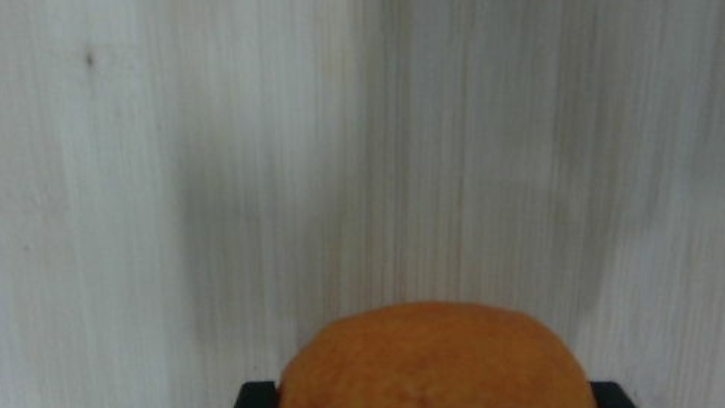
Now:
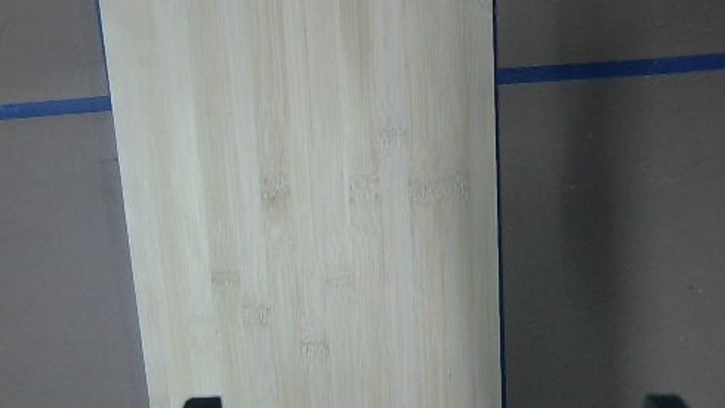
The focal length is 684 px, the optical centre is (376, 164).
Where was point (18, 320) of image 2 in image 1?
out of view
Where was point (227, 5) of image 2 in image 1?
[264, 108]
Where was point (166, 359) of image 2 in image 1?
out of view
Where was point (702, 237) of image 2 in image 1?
out of view
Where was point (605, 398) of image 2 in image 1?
out of view
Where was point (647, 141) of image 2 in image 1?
out of view
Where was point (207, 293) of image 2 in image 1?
out of view
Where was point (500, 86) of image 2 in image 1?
out of view
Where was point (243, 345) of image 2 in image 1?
out of view
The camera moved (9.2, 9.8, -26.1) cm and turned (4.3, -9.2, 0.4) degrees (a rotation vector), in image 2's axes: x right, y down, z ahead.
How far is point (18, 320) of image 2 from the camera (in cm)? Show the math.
Same point in image 1: out of view, so can't triangulate
Estimated depth ≈ 48.3 cm
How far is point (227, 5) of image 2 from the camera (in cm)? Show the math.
Same point in image 1: (264, 108)
Lens distortion: small
With the camera's turn undone = (264, 108) rotated by (-4.3, 9.2, -0.4) degrees = (375, 160)
Disparity in y = 160 - 5 = 155 px
Pixels from centre = 160 - 164 = -4 px
Depth = (focal length * move down - pixels from centre * move ahead) / disparity = (684 * 9.8 - (-4) * (-26.1)) / 155 = (6703.2 - 104.4) / 155 = 6598.8 / 155 = 42.6 cm
